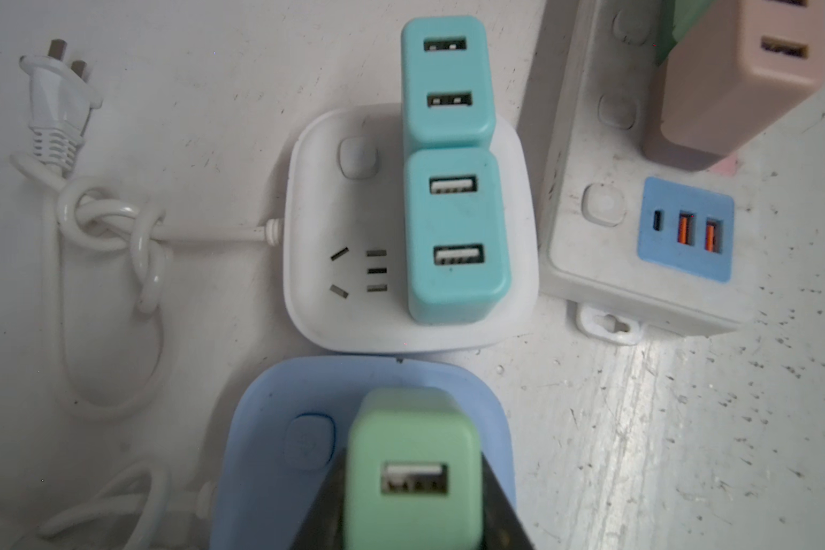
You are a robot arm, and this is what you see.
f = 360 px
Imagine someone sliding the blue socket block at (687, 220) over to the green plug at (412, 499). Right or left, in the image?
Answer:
left
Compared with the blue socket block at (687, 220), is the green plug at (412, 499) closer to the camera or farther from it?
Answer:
closer
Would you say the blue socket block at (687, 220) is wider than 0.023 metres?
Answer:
yes
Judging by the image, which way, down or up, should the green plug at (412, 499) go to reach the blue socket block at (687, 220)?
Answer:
up
